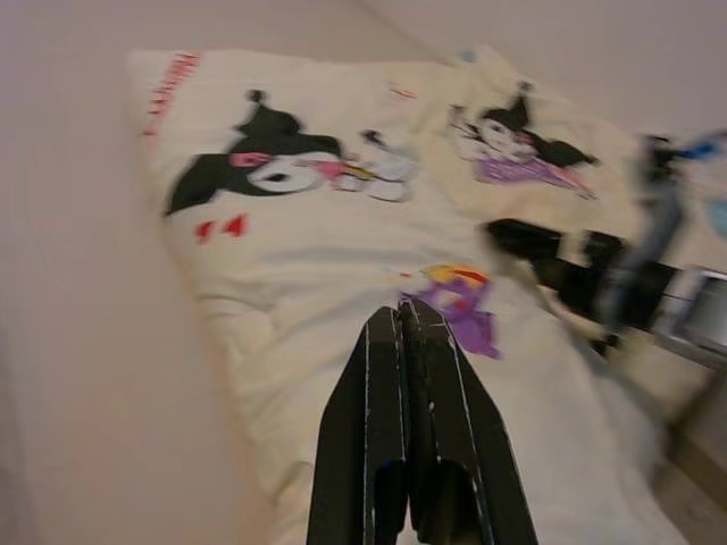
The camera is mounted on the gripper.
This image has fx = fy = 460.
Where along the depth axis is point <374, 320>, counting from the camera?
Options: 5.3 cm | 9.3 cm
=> 9.3 cm
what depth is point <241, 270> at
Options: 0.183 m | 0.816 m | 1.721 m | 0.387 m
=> 0.387 m
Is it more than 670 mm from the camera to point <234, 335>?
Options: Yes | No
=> No
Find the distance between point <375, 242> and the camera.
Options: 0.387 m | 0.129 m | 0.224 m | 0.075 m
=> 0.387 m
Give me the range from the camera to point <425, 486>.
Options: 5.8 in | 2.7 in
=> 2.7 in
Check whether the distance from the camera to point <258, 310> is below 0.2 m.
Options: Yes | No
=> No
